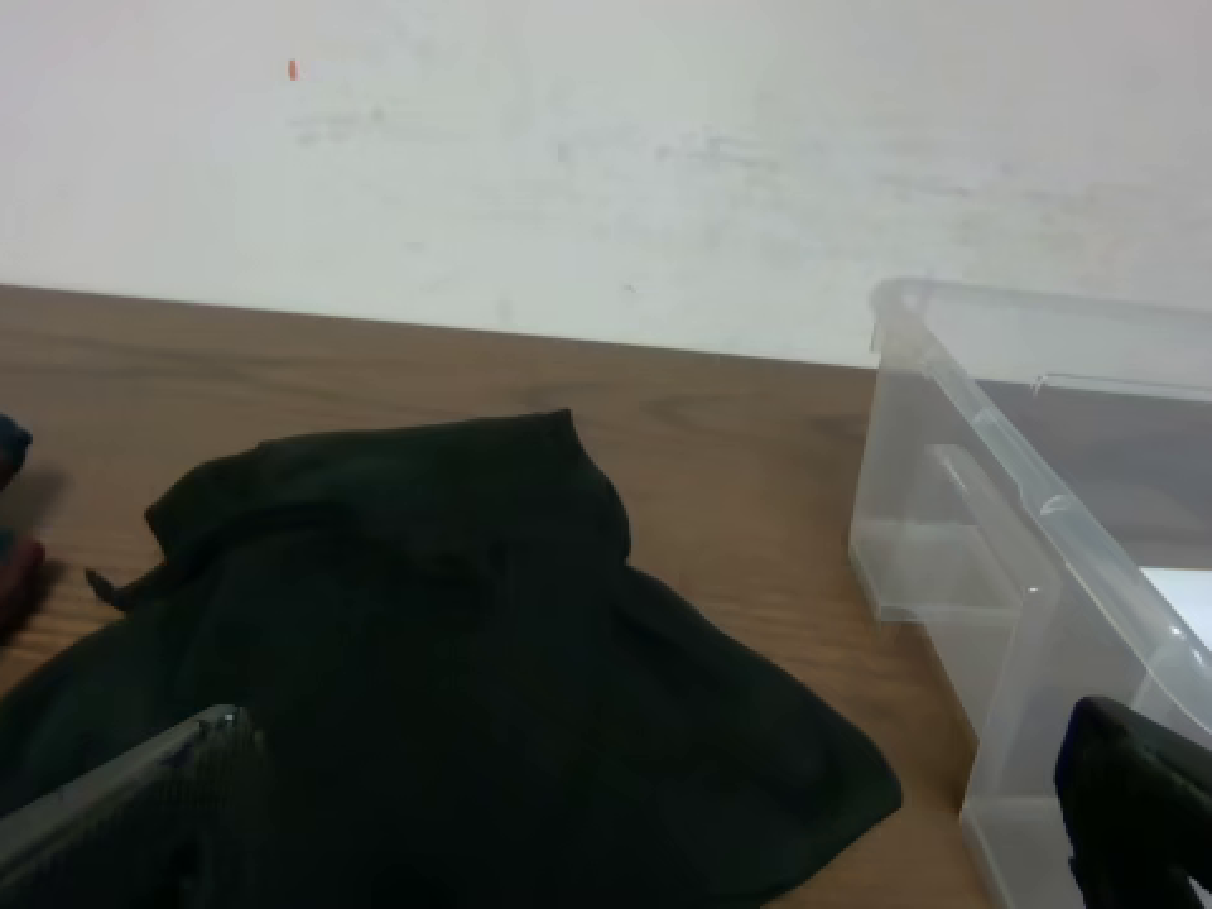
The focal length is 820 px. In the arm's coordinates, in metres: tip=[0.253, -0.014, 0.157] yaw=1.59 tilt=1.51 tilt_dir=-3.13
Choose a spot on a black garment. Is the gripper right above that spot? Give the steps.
Black garment: at (546, 753)
Where the gripper would land: below the image
Gap right in the image ≈ -0.011 m
Gap up in the image ≈ 0.101 m
Image right, in the arm's axes = (cos(yaw), sin(yaw)) = (cos(1.59), sin(1.59)) = (-0.019, 1.000)
Image up, in the arm's axes = (-sin(yaw), cos(yaw)) = (-1.000, -0.019)
Move = gap right × image right + gap up × image up = -0.011 × (-0.019, 1.000) + 0.101 × (-1.000, -0.019) = (-0.101, -0.013) m
New position = tip + move = (0.253, -0.014) + (-0.101, -0.013) = (0.152, -0.027) m
Distance to move = √((-0.101)² + (-0.013)²) = 0.102 m
Lined up (within 0.02 m)? 0.102 ≥ 0.02, so no
